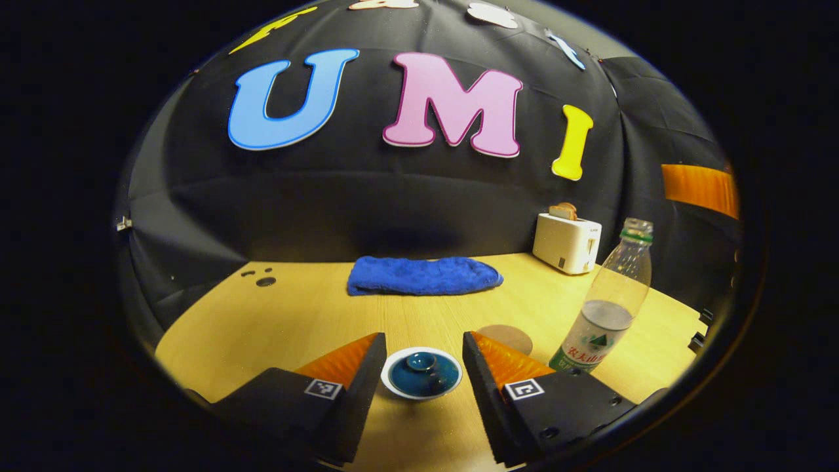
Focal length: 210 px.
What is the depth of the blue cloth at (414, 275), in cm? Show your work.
True size: about 33.8 cm
Edge pixels: (349, 276), (500, 275)
Apparent size = sqrt((500 - 349)^2 + (276 - 275)^2) = 151 px
Depth = focal length * true size / apparent size = 210 * 33.8 / 151 = 47.0 cm
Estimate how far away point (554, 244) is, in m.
0.546
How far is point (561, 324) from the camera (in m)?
0.296
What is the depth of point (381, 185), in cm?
46.1
